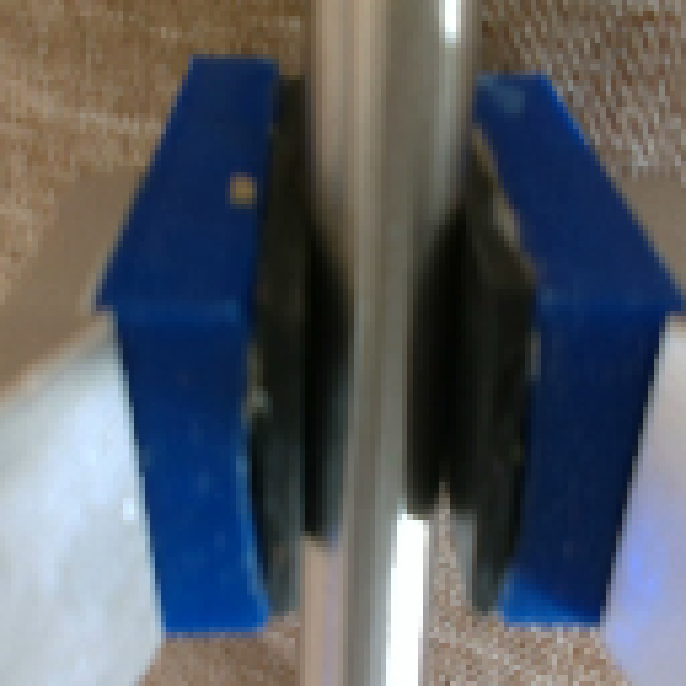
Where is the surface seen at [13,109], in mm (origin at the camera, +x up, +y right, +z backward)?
(72, -138, -278)

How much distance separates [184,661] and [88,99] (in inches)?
8.54

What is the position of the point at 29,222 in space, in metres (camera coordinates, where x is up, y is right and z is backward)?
(0.038, -0.136, -0.288)

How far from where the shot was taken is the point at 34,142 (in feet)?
0.917

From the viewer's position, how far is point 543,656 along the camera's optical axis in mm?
293

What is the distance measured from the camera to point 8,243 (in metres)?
0.292

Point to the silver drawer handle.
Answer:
(377, 109)

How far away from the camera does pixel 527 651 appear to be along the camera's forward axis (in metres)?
0.296

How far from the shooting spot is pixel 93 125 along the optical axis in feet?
0.898

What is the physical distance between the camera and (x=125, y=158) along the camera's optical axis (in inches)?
10.76

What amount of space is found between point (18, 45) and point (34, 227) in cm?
5.7

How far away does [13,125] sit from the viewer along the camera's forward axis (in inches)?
11.01

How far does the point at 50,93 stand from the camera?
10.76 inches
